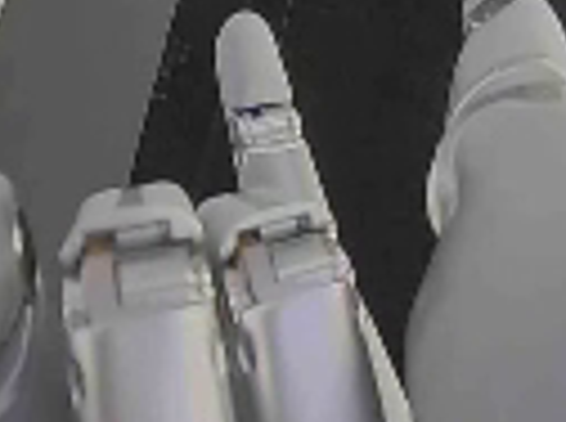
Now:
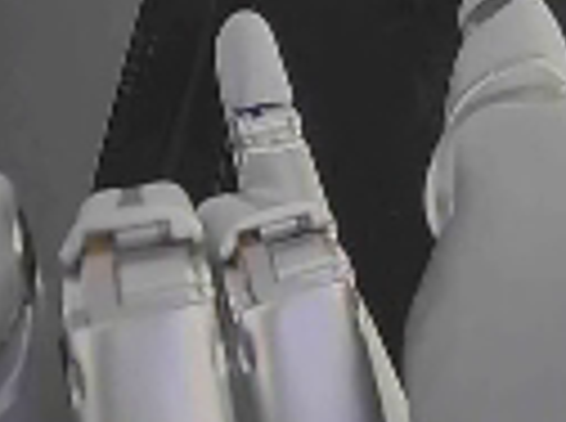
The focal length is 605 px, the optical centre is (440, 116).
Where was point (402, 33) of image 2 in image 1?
[434, 39]
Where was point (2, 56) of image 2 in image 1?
[36, 64]
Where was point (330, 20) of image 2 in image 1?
[362, 27]
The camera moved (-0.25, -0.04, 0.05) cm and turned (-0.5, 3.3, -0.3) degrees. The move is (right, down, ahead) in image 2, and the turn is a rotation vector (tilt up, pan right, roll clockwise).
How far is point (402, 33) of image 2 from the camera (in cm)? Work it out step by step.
In image 1: (434, 39)
Lens distortion: too large to triangulate
Estimated depth ≈ 90.0 cm
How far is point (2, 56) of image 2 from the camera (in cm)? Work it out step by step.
In image 1: (36, 64)
Lens distortion: too large to triangulate
Estimated depth ≈ 28.9 cm
